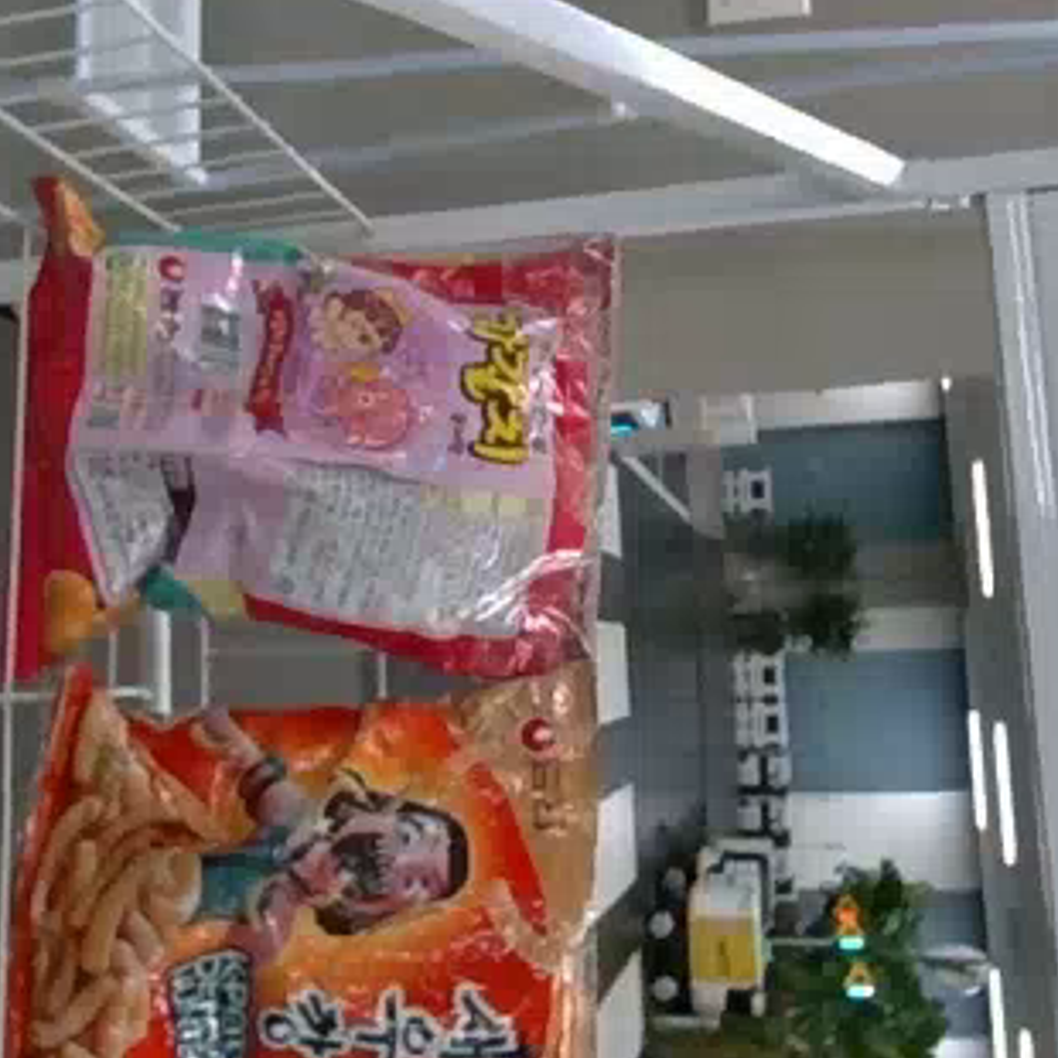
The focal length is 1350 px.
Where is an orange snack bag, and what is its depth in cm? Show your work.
Position in the image: (284, 909)
Endpoints: (10, 923), (587, 919)
Size in pixels = sqrt((587 - 10)^2 + (923 - 919)^2) = 577 px
True size: about 19.8 cm
Depth = focal length * true size / size in pixels = 1350 * 19.8 / 577 = 46.3 cm
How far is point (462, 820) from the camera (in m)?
0.471
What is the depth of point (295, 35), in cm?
174.5
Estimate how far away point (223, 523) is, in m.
0.473
